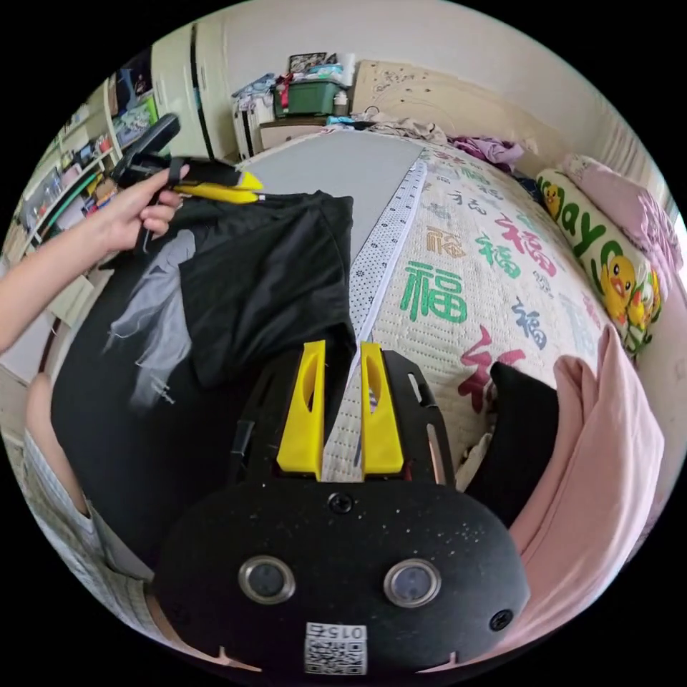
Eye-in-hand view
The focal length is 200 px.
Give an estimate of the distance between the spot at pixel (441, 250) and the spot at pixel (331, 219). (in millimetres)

The distance is about 181 millimetres.

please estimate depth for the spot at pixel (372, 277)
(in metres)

The depth is 0.240 metres.

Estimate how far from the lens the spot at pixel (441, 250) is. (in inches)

About 11.1 inches from the camera.

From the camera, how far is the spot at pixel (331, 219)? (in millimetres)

Around 263 millimetres.

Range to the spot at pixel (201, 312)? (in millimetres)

Maybe 196 millimetres.

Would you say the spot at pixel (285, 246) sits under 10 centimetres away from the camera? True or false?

False

